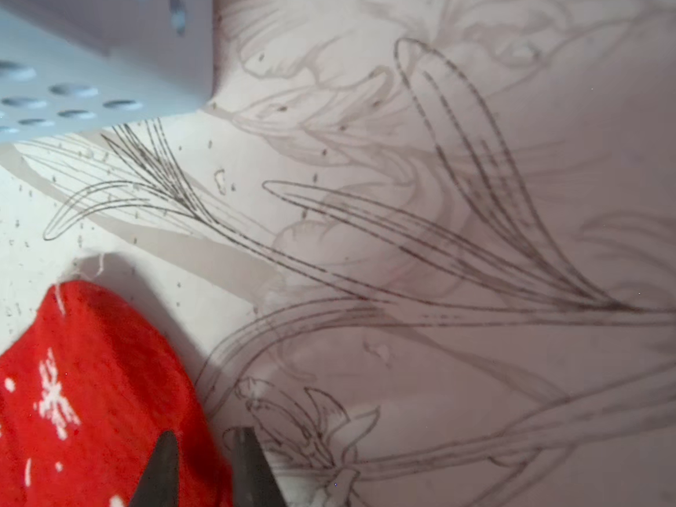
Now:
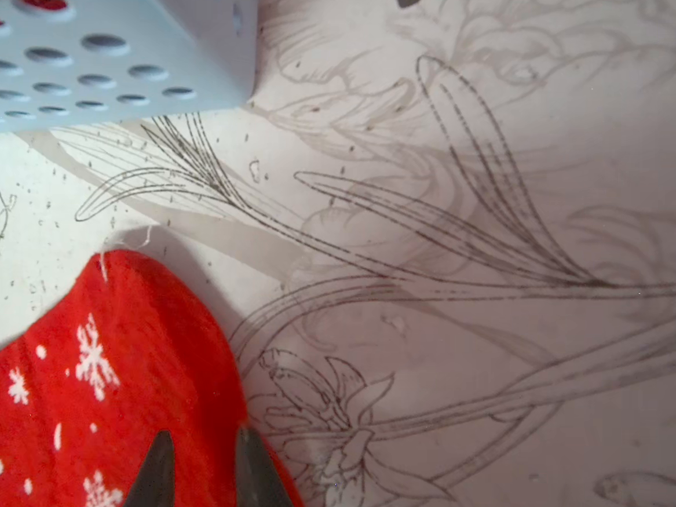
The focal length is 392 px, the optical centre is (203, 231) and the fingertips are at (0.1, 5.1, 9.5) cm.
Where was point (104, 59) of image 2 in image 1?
[14, 83]
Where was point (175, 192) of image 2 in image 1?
[140, 207]
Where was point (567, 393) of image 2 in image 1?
[581, 435]
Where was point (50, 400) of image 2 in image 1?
[20, 434]
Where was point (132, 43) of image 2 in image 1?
[33, 65]
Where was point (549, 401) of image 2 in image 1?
[559, 445]
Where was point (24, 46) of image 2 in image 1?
out of view
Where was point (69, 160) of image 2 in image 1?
[34, 175]
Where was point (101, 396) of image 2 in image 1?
[63, 435]
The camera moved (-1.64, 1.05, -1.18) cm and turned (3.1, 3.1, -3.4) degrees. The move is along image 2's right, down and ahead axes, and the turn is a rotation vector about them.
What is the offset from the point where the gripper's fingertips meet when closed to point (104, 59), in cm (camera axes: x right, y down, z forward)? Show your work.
Match in image 1: (14, 83)
Lens distortion: small
With the camera's turn undone = (14, 83) rotated by (-3.1, -3.1, 3.4) degrees = (0, 92)
Shift in x = 0 − 104 = -104 px
Pixels from centre = 0 − 203 = -203 px
Depth = (focal length × move right − pixels from centre × move ahead) / shift = (392 × (-1.64) − (-203) × (-1.18)) / (-104) = (-642.88 − 239.54) / (-104) = -882.42 / (-104) = 8.5 cm
Right of the camera ≈ -2.1 cm
Down from the camera ≈ -3.5 cm
Offset = (right, down, depth) − fingertips = (-2.1, -3.5, 8.5) − (0.1, 5.1, 9.5) = (-2.2, -8.6, -1.0) cm
Would closing now pinch that exact spot? no
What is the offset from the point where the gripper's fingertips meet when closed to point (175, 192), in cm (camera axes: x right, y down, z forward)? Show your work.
Match in image 1: (140, 207)
Lens distortion: small
With the camera's turn undone = (140, 207) rotated by (-3.1, -3.1, 3.4) degrees = (119, 224)
Shift in x = 119 − 175 = -56 px
Pixels from centre = 119 − 203 = -84 px
Depth = (focal length × move right − pixels from centre × move ahead) / shift = (392 × (-1.64) − (-84) × (-1.18)) / (-56) = (-642.88 − 99.12) / (-56) = -742 / (-56) = 13.2 cm
Right of the camera = (x − centre x) × depth / focal length = (175 − 203) × 13.2 / 392 = -0.9 cm
Down from the camera = (y − centre y) × depth / focal length = (192 − 231) × 13.2 / 392 = -1.3 cm
Offset = (right, down, depth) − fingertips = (-0.9, -1.3, 13.2) − (0.1, 5.1, 9.5) = (-1.0, -6.4, 3.7) cm
Would closing now pinch that exact spot? no
